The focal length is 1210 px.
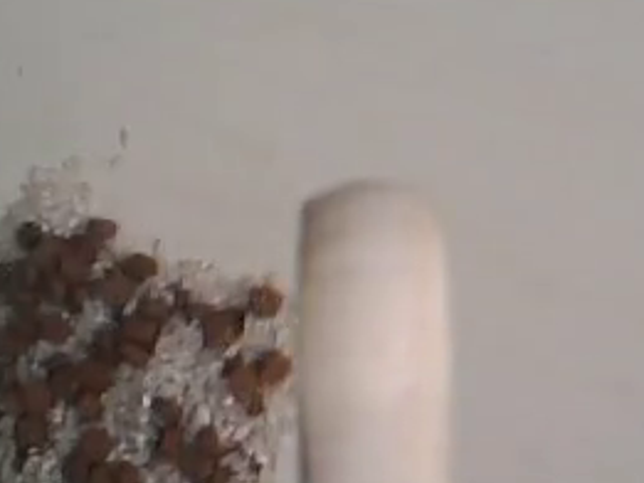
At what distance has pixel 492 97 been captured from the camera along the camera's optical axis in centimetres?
27.8

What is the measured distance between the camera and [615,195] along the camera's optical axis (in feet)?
0.865

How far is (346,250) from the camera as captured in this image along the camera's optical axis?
8.4 cm

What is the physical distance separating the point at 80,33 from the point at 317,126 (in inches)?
2.80

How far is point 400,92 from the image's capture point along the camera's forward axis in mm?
285

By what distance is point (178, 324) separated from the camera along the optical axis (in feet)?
0.943

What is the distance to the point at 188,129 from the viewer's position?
301mm

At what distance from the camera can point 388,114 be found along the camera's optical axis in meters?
0.285

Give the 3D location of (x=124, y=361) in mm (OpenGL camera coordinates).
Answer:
(-46, -28, -287)

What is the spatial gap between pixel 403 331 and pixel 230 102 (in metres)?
0.222

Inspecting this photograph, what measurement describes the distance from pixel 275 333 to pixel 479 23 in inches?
3.40

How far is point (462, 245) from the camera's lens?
0.272 meters

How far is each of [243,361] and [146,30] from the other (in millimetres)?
90

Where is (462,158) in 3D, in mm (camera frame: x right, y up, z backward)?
(32, 19, -277)

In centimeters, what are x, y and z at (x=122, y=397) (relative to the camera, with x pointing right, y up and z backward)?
(-4.7, -3.7, -28.7)

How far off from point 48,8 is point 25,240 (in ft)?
0.204

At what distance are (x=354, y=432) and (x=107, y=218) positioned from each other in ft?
0.745

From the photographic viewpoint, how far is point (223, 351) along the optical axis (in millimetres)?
282

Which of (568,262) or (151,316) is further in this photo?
(151,316)
